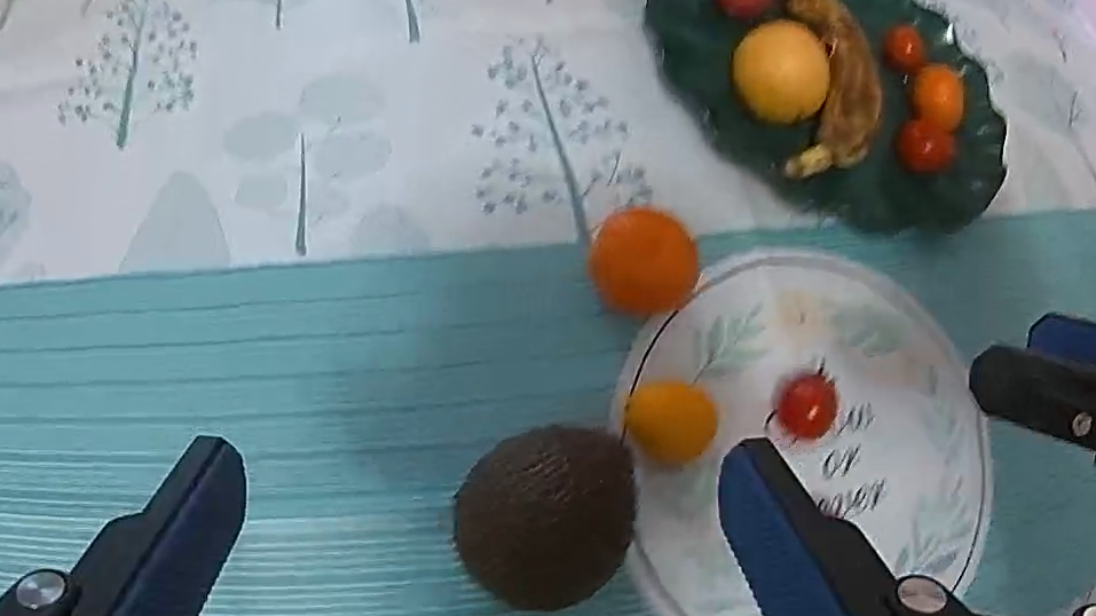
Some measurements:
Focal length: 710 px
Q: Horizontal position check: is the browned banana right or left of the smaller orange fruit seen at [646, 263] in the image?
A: Right.
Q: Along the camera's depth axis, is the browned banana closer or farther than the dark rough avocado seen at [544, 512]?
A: Farther.
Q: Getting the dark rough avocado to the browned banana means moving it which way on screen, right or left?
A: Right.
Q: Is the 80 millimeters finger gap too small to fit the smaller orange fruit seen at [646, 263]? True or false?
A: False.
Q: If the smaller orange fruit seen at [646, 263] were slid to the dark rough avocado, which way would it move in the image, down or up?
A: Down.
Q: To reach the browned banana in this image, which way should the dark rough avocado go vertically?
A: Up.
